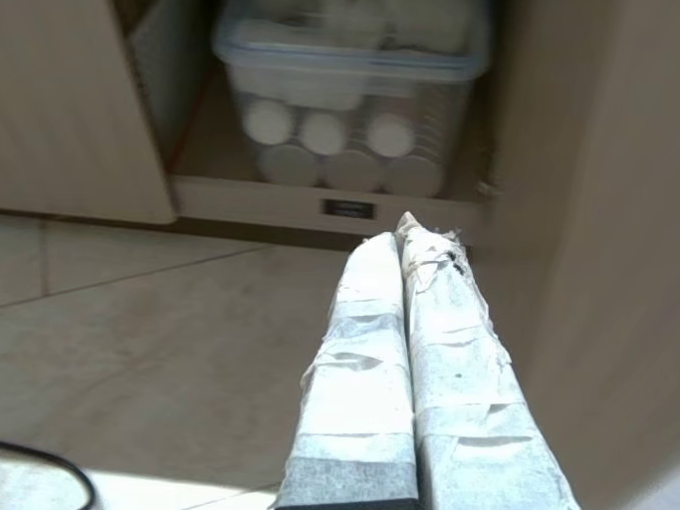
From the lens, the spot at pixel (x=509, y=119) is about 681 mm away.
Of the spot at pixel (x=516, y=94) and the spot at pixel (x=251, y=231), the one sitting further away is the spot at pixel (x=251, y=231).
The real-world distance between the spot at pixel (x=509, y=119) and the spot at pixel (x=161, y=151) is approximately 441 mm.
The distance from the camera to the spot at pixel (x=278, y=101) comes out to 775 mm.
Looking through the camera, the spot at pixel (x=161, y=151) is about 839 mm away.
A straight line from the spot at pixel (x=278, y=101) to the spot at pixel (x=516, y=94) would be 281 mm long.
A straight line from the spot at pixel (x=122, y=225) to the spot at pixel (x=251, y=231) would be 194 mm long.
